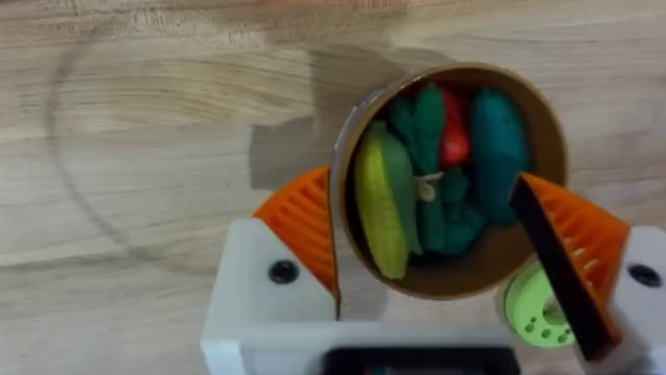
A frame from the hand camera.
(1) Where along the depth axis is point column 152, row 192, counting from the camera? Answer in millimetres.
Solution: around 294 mm
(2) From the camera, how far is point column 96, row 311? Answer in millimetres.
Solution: around 301 mm
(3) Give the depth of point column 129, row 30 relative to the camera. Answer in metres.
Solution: around 0.275 m
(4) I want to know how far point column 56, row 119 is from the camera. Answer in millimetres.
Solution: around 277 mm
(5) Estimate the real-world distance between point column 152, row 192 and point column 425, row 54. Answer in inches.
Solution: around 9.5 in
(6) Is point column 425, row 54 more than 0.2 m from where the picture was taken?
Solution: yep
